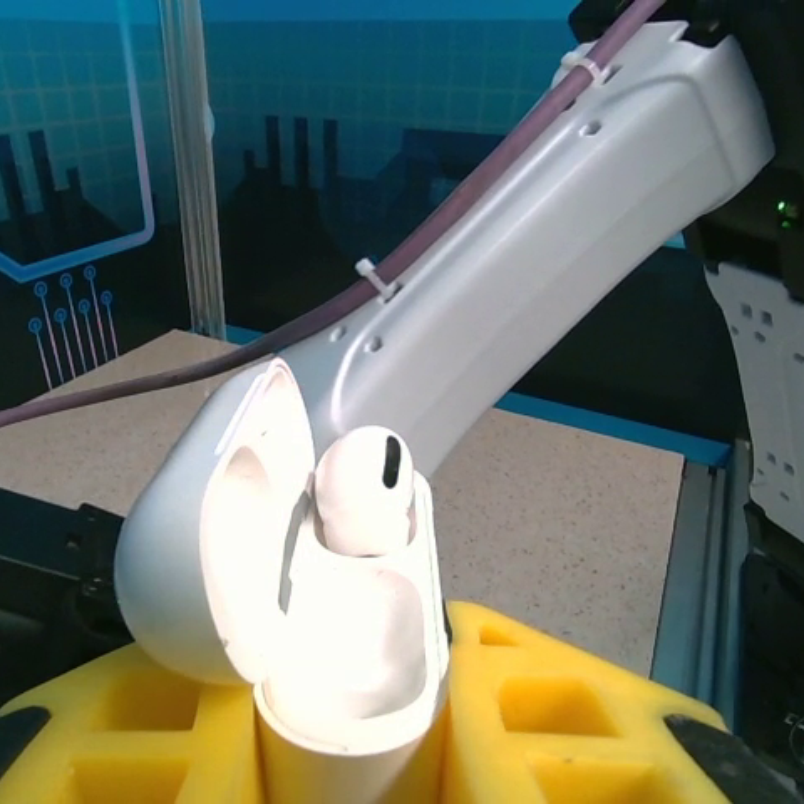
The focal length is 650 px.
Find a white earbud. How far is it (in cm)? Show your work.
Position in the image: (365, 476)
Edges: (364, 427), (364, 555)
Size in pixels = 555 - 427 = 128 px
Real size ≈ 1.9 cm
Distance = focal length · real size / size in pixels = 650 · 1.9 / 128 = 9.6 cm
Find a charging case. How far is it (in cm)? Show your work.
Position in the image: (235, 595)
Edges: (160, 468), (447, 673)
Size in pixels = √((447 - 160)² + (673 - 468)²) = 353 px
Real size ≈ 3.7 cm
Distance = focal length · real size / size in pixels = 650 · 3.7 / 353 = 6.8 cm
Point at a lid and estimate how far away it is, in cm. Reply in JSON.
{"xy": [201, 565], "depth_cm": 5.8}
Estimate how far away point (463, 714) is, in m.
0.06
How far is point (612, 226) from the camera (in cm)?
20.4
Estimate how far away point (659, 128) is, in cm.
19.2
